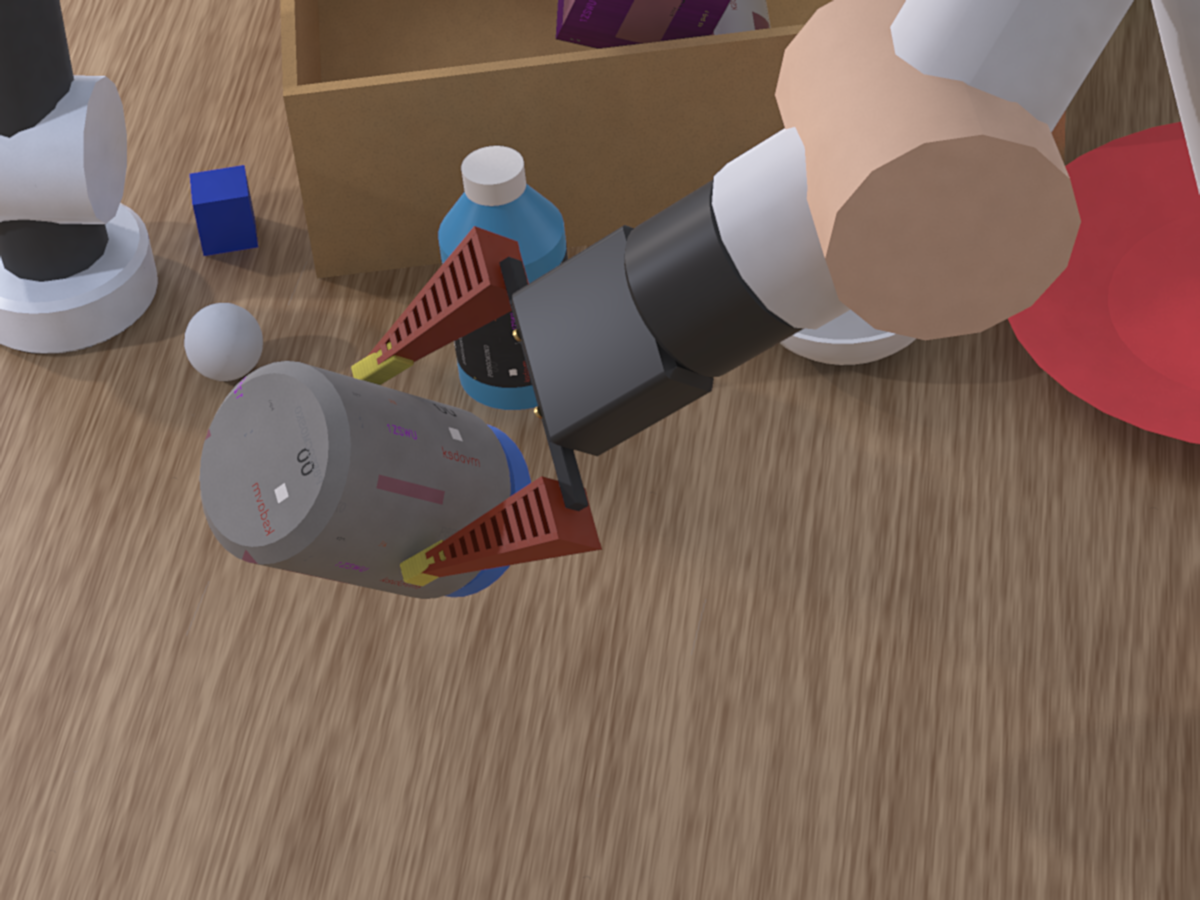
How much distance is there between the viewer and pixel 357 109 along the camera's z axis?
162.3 centimetres

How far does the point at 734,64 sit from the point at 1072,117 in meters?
0.223

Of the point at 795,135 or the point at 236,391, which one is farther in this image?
the point at 236,391

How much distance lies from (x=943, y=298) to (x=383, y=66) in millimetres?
757

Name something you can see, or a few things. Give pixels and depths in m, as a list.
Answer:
- jar [350,478]: 1.219 m
- ball [223,341]: 1.612 m

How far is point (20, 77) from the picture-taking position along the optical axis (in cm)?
157.8

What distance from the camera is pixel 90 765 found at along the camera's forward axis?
1.452m

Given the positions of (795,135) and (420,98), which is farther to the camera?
(420,98)

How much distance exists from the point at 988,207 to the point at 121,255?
2.236 ft

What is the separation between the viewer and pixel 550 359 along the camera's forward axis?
1.218m

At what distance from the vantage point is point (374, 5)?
6.137 feet

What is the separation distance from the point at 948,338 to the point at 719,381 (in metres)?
0.119

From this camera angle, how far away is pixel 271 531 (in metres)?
1.228

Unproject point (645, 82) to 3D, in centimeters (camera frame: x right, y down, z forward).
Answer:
(2.3, -18.7, 162.8)

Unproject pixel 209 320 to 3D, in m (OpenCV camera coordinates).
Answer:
(-0.198, -0.065, 1.615)

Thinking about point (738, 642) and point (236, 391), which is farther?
point (738, 642)

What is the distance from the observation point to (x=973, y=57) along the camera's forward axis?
3.618 ft

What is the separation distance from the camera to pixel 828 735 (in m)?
1.428
